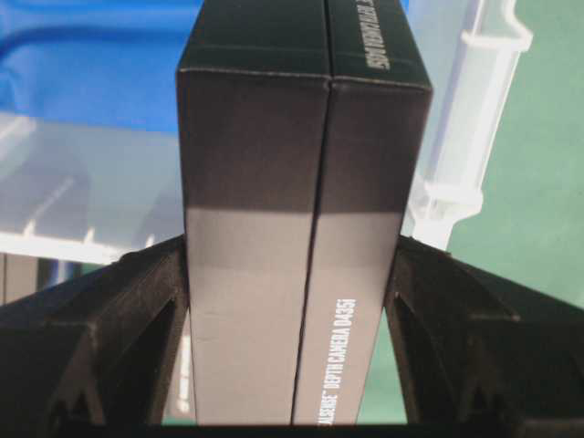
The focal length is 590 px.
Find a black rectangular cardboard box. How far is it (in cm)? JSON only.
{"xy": [305, 93], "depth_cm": 10.8}
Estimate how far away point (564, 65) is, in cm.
41.0
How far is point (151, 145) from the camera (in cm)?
38.6
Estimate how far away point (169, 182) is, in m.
0.353
